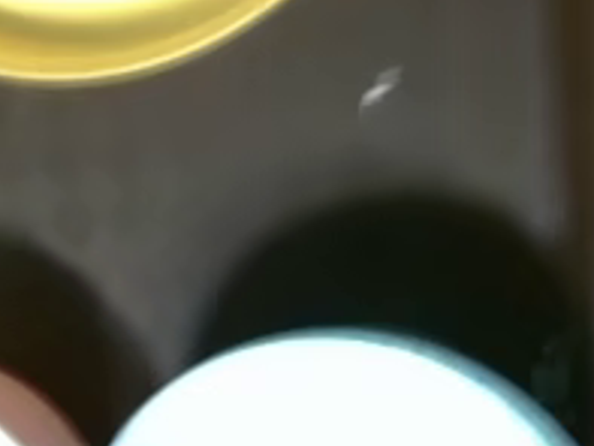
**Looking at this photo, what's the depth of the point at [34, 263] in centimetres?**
Its depth is about 27.3 cm.

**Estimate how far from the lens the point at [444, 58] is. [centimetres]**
Roughly 24.6 cm.

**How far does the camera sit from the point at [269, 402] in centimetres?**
Its depth is about 25.9 cm.

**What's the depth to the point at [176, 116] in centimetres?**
Close to 25.9 cm.

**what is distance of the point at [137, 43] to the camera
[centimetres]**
24.7 cm.

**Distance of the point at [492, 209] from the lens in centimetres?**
The depth is 25.0 cm.

